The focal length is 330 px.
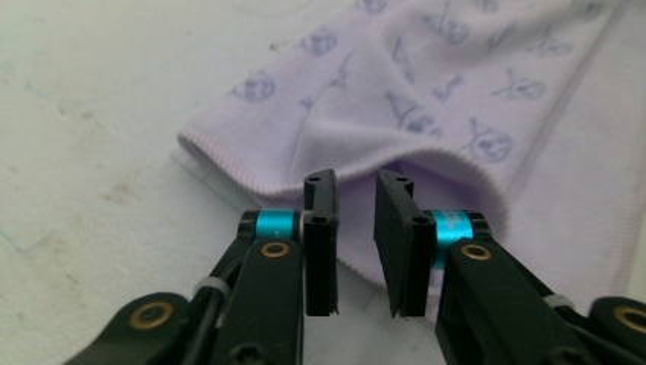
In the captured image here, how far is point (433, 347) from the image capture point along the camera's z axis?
0.421 feet

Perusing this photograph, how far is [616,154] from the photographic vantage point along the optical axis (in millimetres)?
187

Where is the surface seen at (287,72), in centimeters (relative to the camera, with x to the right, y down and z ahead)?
(-2.0, -6.2, 18.5)

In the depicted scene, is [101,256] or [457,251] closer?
[457,251]

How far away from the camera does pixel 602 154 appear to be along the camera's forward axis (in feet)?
0.612

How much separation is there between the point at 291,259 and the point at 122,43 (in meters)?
0.213

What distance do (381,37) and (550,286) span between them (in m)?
0.157

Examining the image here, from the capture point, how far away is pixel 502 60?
0.209 m

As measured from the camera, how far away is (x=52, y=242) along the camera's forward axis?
14.0 centimetres

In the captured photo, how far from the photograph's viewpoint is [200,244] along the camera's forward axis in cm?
14.4

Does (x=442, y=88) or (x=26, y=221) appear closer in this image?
(x=26, y=221)

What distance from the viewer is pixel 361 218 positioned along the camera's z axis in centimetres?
14.0

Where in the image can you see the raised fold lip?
(366, 168)

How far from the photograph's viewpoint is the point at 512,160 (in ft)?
0.540

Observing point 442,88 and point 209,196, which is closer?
point 209,196

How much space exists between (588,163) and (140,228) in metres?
0.233

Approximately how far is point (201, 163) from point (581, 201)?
7.66 inches

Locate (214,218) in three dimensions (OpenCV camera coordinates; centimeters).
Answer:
(-5.0, 1.6, 15.1)
